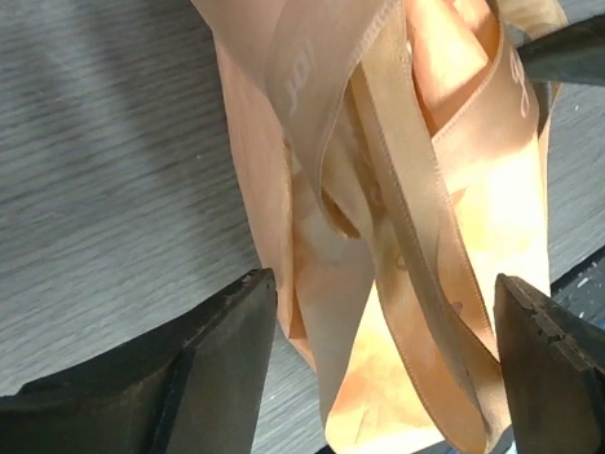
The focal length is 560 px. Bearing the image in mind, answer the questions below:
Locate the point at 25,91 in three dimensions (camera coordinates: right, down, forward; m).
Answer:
(-0.068, -0.034, 0.150)

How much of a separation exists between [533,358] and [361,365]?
2.40 inches

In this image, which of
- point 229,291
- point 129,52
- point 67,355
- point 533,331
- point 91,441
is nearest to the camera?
point 91,441

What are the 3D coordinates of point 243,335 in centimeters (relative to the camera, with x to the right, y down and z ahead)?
(-1.2, 2.2, 12.0)

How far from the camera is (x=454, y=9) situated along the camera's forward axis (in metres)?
0.123

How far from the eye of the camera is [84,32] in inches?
5.95

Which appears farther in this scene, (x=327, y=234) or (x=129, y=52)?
(x=129, y=52)

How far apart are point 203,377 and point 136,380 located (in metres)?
0.019

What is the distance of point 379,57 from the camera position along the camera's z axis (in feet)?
0.346

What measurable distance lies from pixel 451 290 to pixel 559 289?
242 mm

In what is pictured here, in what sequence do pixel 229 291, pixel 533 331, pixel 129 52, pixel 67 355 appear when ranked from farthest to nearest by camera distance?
pixel 67 355 > pixel 129 52 > pixel 229 291 > pixel 533 331

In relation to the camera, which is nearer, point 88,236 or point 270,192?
point 270,192

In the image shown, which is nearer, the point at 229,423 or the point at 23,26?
the point at 229,423

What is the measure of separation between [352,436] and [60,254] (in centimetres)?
9.7

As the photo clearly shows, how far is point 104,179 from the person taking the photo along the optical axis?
16.8 cm

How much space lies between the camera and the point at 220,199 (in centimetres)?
18.9

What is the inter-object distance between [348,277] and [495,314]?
1.52 inches

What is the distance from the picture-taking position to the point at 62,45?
5.90 inches

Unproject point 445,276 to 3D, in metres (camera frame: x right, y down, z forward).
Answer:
(0.032, 0.011, 0.120)

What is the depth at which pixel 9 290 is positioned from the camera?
0.168 metres

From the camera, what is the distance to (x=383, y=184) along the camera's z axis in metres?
0.114

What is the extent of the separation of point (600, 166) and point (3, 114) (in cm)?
28.6

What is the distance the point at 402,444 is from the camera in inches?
6.59
